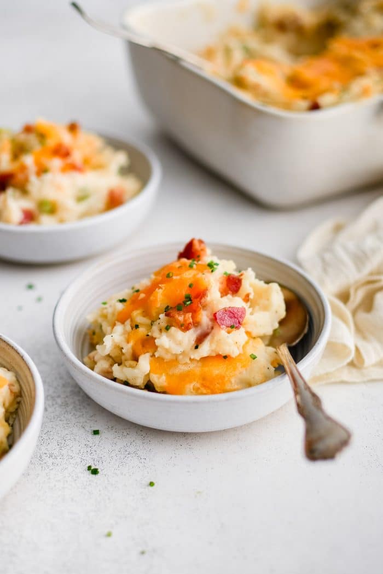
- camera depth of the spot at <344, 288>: 67.4 cm
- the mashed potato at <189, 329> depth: 54.9 cm
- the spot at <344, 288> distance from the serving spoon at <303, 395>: 16.8 cm
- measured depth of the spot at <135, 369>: 54.5 cm
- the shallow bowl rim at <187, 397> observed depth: 52.4 cm
